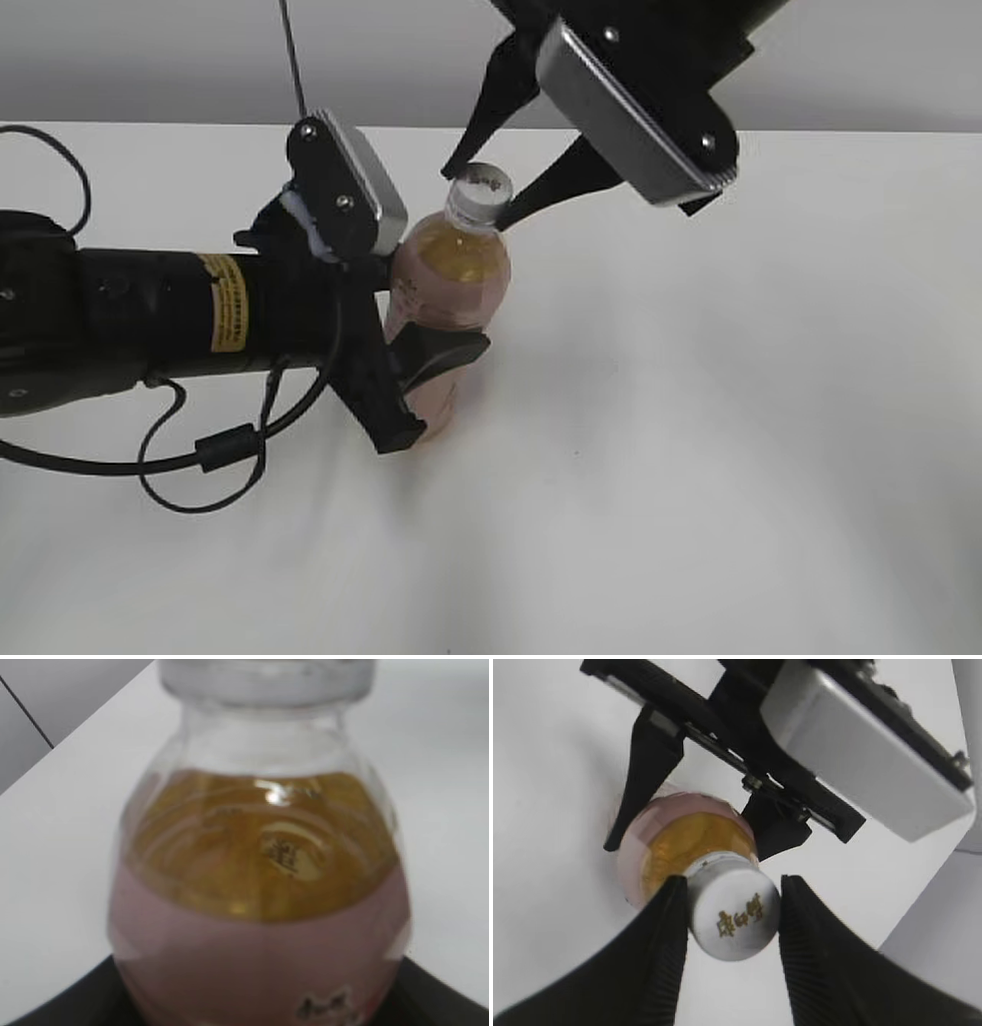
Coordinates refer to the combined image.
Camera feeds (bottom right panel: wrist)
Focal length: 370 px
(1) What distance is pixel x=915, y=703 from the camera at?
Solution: 59.6 cm.
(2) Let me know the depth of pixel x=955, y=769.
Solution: 12.4 cm.
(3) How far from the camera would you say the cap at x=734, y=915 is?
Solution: 11.8 cm.
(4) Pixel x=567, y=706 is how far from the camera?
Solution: 27.8 cm.
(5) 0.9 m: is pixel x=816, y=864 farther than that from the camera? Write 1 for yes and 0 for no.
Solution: 0
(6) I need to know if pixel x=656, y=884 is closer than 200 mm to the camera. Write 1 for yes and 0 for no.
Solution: 1
